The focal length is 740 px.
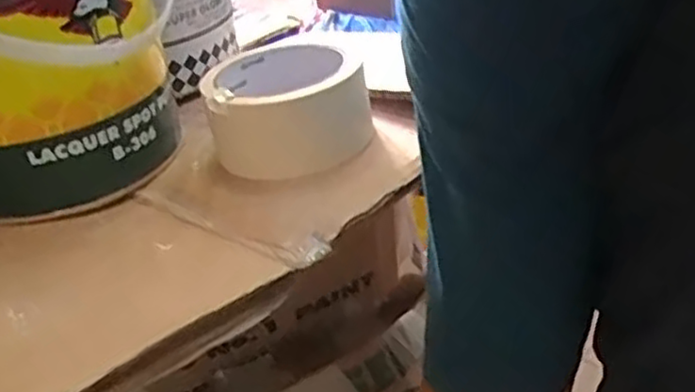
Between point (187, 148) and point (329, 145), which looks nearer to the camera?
point (329, 145)

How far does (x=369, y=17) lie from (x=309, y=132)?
1.475 meters

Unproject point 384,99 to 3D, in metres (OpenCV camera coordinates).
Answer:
(0.023, -0.060, 0.464)

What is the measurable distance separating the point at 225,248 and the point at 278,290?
0.038 m

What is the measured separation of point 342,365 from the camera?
539 millimetres

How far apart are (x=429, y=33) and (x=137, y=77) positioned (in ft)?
0.698

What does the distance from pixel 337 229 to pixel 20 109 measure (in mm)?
169

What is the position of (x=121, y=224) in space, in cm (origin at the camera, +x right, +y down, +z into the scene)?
(-12.4, 1.6, 40.6)

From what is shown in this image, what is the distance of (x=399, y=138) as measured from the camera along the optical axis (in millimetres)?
462

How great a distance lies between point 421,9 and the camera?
26.3cm

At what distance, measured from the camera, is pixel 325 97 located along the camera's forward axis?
0.408 meters

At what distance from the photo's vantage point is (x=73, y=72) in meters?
0.368

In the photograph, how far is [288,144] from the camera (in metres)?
0.416

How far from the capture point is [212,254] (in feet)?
1.219

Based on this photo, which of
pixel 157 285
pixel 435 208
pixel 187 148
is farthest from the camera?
pixel 187 148

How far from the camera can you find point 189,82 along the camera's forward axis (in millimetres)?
573

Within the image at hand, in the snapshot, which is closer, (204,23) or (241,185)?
(241,185)

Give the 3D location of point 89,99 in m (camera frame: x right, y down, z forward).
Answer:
(-0.136, -0.051, 0.391)

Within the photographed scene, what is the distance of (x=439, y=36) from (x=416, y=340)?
359 millimetres

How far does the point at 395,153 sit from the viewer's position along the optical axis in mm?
429

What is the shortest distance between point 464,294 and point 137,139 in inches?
8.57

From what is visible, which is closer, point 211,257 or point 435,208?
point 435,208

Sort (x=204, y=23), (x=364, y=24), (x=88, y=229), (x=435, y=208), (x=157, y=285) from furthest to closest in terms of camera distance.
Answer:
(x=364, y=24) → (x=204, y=23) → (x=88, y=229) → (x=157, y=285) → (x=435, y=208)
